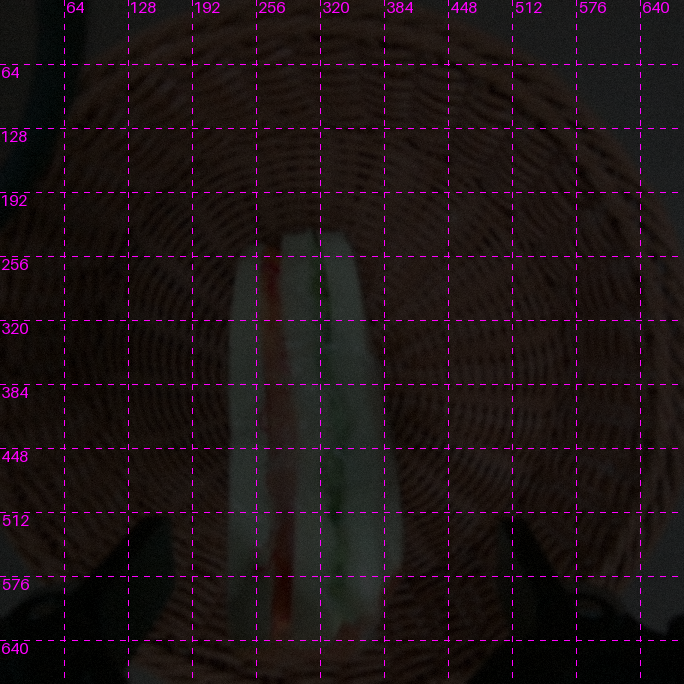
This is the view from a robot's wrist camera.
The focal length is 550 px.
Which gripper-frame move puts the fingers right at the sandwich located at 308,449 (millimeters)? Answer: Left 10 millimetres, up 19 millimetres, forward 14 millimetres.
